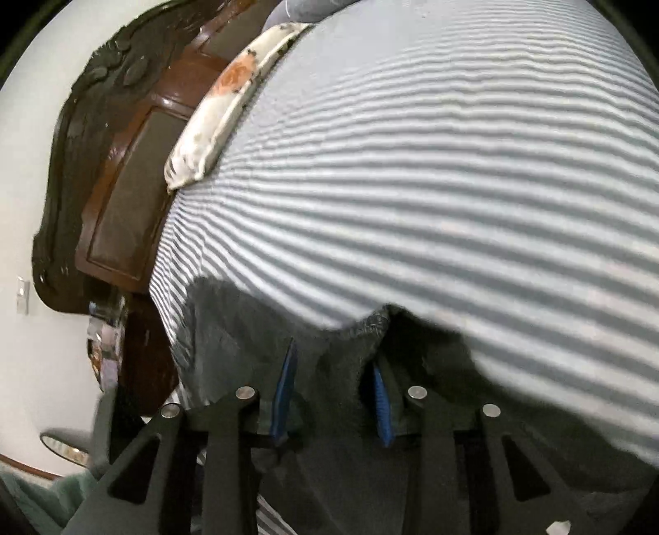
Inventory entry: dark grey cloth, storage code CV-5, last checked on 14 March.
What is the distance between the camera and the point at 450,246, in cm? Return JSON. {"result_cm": 13.2}
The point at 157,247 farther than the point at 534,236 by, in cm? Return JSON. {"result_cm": 70.0}
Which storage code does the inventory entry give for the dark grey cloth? The storage code is CV-5.
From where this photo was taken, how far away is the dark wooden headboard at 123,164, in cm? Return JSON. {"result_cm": 66.0}
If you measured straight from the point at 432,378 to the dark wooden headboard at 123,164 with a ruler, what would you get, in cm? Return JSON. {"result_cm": 111.4}
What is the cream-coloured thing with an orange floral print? It looks like a pillow or cushion.
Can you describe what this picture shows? A black two-jawed gripper and dark grey fabric are in front of a bed with striped bedding, a pillow and a carved wooden headboard.
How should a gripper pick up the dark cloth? Pinch a raised fold of the cloth gently between the jaws and lift slowly so it doesn't drag the bedding along.
